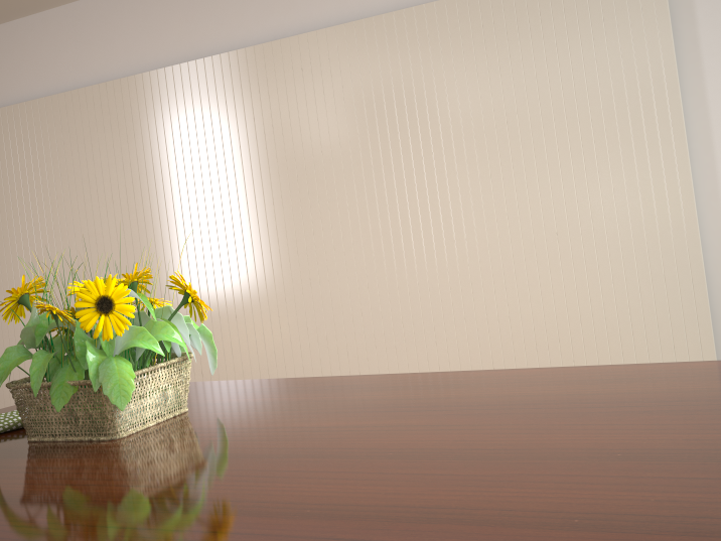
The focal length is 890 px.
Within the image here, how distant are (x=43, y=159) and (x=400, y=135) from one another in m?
2.22

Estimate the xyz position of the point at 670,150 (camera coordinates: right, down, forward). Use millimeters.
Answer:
(1229, -476, 3517)

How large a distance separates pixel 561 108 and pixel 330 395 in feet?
8.73

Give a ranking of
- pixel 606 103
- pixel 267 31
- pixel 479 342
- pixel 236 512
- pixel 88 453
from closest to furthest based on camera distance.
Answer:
pixel 236 512
pixel 88 453
pixel 606 103
pixel 479 342
pixel 267 31

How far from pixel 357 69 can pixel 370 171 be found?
1.58 feet

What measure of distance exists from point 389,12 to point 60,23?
2.09 meters

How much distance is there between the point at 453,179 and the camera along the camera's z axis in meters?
3.93

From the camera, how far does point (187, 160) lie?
180 inches

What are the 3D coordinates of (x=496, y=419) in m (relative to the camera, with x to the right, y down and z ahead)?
(0.16, 0.17, 1.05)

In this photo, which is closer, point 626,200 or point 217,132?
point 626,200

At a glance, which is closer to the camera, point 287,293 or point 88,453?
point 88,453

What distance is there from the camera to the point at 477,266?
3.93 metres

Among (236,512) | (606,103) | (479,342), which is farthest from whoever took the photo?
(479,342)

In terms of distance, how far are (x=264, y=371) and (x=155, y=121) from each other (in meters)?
1.43

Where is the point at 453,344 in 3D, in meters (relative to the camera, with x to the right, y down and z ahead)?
(0.42, 0.33, 4.02)

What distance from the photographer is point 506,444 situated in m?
0.94

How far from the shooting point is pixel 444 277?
4.00 meters

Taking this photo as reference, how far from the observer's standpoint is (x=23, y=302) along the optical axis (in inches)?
50.9

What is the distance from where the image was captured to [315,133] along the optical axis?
13.8 ft

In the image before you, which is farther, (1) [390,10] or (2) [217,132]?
(2) [217,132]

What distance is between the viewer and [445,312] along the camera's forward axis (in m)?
4.02

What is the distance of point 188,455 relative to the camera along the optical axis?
1065 millimetres

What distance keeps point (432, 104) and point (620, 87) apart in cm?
82
